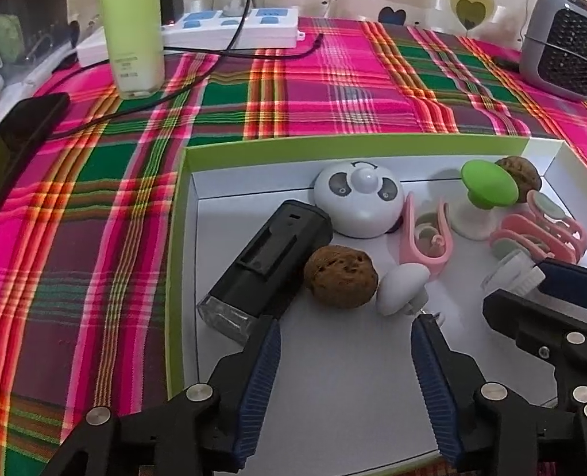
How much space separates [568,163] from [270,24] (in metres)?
0.296

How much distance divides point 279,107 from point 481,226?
161 millimetres

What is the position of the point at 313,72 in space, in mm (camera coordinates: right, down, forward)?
(14, -144, 284)

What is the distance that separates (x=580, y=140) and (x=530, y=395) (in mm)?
282

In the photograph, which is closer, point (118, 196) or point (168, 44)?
point (118, 196)

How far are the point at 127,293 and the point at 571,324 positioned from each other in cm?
18.3

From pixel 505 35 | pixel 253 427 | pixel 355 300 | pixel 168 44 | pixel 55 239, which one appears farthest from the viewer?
pixel 505 35

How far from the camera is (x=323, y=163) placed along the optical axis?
176 mm

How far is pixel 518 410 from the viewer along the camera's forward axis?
0.198 ft

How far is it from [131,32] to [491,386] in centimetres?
29.7

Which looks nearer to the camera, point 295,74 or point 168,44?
point 295,74

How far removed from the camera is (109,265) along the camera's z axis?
161mm

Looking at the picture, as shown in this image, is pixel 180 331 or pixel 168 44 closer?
pixel 180 331

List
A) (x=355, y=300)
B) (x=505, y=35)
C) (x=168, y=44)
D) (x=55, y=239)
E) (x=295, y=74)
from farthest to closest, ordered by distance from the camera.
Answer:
(x=505, y=35) → (x=168, y=44) → (x=295, y=74) → (x=55, y=239) → (x=355, y=300)

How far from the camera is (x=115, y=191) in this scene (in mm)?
192

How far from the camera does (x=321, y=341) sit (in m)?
0.139

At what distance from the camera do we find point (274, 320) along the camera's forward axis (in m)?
0.116

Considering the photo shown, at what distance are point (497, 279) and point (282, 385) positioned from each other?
0.333ft

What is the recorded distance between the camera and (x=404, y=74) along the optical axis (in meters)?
0.298

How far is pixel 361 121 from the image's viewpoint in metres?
0.237

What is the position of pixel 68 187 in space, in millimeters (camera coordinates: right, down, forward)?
(-147, -32, 194)

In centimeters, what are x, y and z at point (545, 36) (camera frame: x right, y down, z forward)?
(26.7, -22.6, 26.8)

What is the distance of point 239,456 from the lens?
6.8cm
